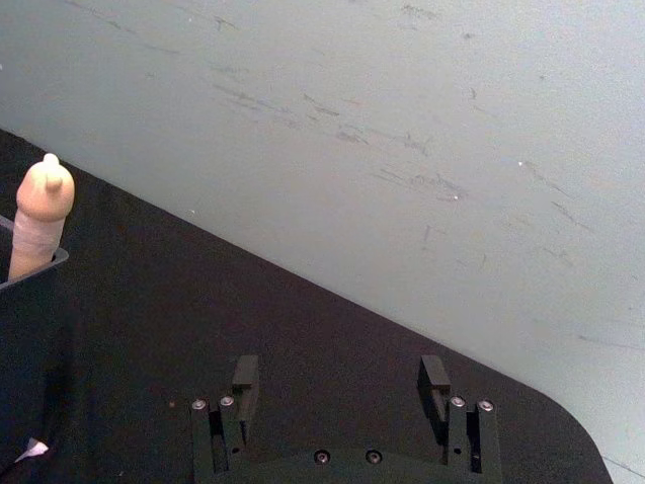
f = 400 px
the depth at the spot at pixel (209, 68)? 406 millimeters
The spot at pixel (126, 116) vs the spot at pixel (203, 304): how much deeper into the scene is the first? 97 millimeters
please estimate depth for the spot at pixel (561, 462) 347 millimeters
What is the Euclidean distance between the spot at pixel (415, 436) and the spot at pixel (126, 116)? 446 millimeters
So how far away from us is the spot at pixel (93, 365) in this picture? 274 millimeters
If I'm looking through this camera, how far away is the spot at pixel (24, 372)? 179 millimeters
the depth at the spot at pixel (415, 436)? 319 millimeters
